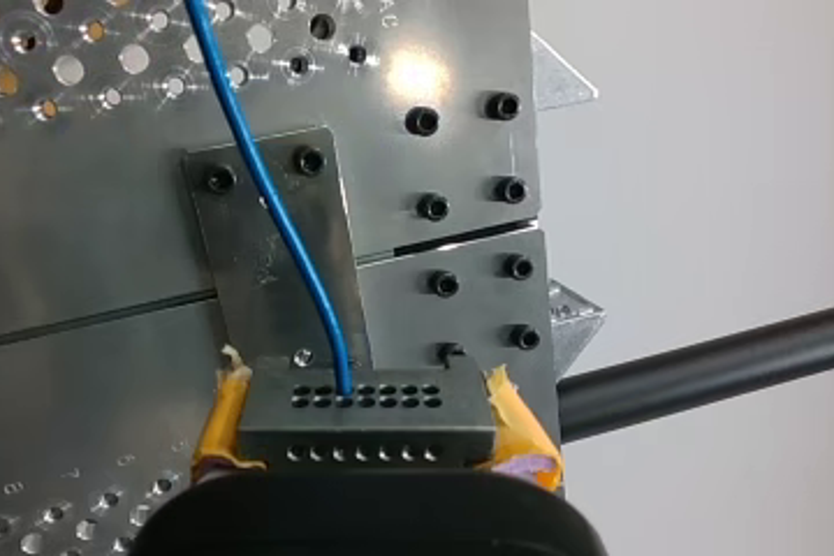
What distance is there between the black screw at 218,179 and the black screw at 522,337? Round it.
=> 0.13 metres
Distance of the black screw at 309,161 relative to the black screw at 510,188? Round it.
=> 0.08 metres
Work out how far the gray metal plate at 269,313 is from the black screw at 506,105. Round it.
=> 0.11 metres
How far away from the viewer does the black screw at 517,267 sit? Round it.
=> 0.26 metres
